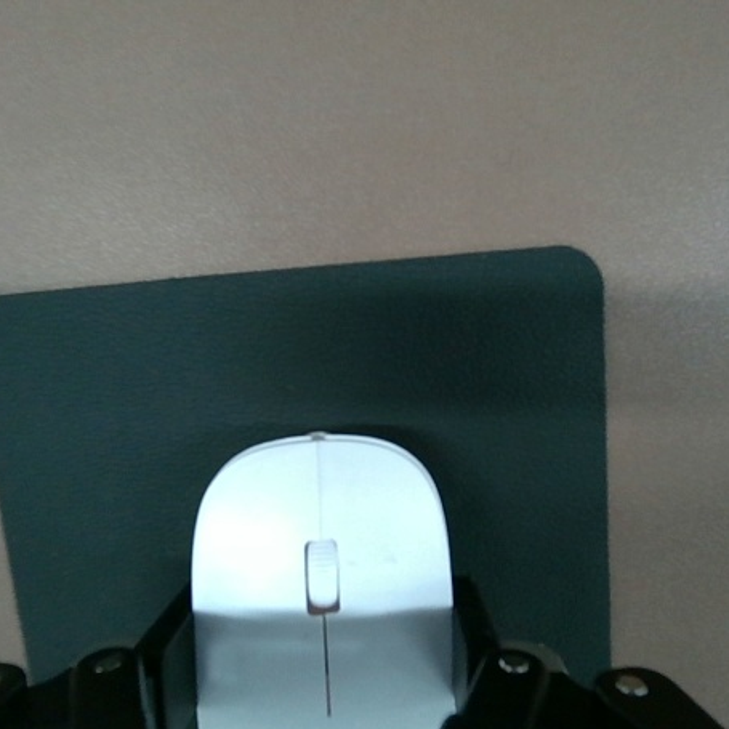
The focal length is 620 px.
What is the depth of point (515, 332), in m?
0.161
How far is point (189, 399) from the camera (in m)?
0.163
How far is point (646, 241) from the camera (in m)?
0.159
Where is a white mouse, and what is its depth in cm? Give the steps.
Position in the image: (324, 604)
Opposite edges: (193, 603), (452, 599)
Size in pixels = sqrt((452 - 193)^2 + (603 - 599)^2) = 259 px
Actual size ≈ 5.9 cm
Distance from the camera = focal length * actual size / size in pixels = 620 * 5.9 / 259 = 14.1 cm
